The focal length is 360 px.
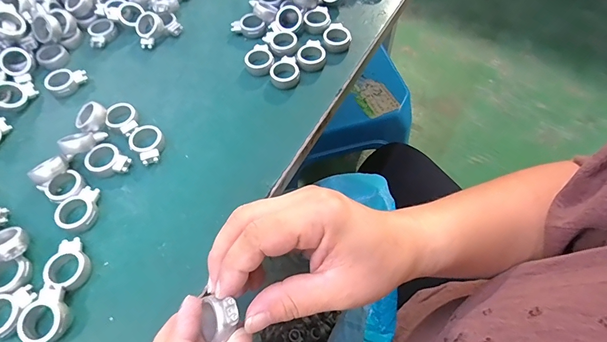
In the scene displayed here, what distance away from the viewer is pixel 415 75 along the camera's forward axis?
1.242m

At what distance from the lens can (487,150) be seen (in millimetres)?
1142

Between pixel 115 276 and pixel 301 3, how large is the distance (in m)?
0.290

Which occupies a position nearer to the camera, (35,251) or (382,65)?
(35,251)

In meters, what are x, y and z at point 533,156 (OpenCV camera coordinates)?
(0.731, -0.046, 1.154)

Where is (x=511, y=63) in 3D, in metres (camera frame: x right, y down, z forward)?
(0.754, -0.391, 1.315)

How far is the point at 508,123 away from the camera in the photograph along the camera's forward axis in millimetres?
1191

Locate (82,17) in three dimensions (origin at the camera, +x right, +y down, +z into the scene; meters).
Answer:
(-0.220, -0.152, 0.361)

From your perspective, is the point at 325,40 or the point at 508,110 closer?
the point at 325,40

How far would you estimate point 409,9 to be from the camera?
143.0 centimetres

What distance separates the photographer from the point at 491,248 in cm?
25.1

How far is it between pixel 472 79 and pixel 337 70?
3.604ft

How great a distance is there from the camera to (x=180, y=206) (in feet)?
0.875

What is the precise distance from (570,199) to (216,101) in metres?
0.284

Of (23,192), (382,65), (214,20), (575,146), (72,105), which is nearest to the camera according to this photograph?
(23,192)

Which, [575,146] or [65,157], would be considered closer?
[65,157]

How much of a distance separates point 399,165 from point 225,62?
0.315 m

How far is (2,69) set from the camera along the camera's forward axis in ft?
1.057

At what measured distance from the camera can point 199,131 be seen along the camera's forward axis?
0.302m

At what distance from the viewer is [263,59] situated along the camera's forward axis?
329 millimetres

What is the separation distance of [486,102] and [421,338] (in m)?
1.125

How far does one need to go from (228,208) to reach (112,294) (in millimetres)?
92

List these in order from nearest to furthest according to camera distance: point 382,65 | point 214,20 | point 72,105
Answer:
point 72,105 < point 214,20 < point 382,65
